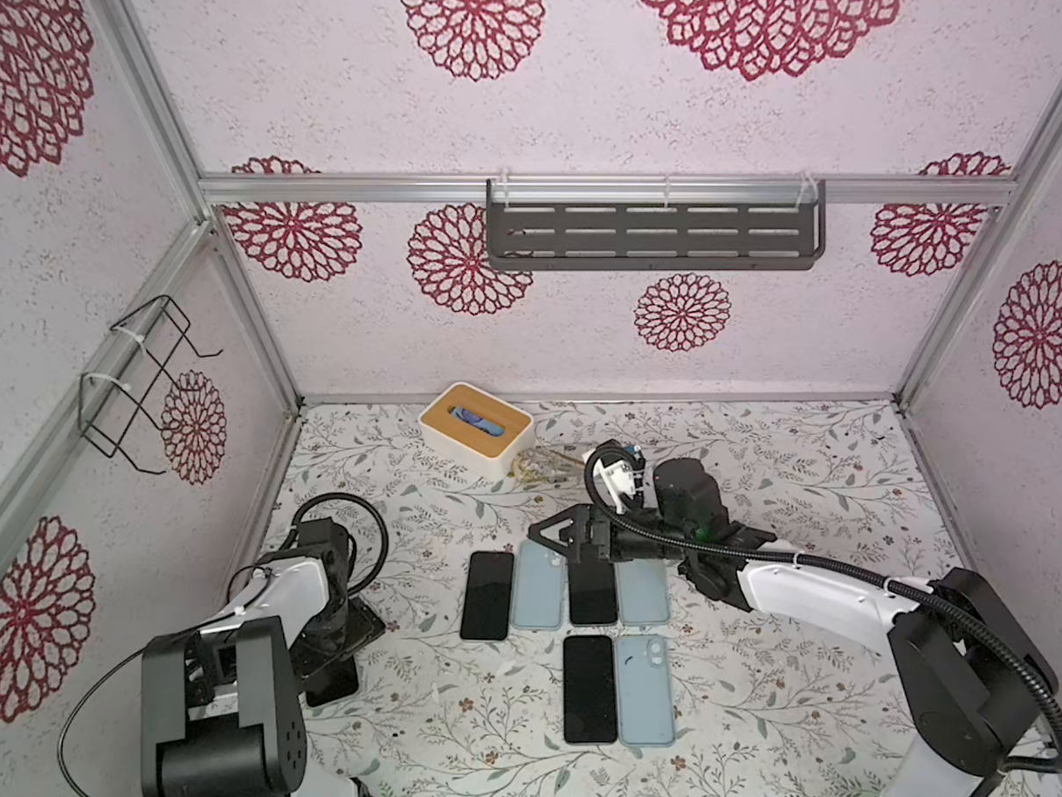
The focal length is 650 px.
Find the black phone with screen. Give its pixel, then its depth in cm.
(591, 709), 86.1 cm
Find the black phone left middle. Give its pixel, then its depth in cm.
(488, 601), 96.3 cm
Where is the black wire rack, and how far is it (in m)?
(109, 407), 0.739 m
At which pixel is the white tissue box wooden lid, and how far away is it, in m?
(465, 426), 1.127 m
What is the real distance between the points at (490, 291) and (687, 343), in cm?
37.3
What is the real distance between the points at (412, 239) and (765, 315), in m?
0.614
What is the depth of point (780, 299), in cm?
112.7
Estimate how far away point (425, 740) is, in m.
0.845
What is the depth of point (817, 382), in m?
1.270
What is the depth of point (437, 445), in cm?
111.4
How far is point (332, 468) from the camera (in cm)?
113.3
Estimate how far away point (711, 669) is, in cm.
91.2
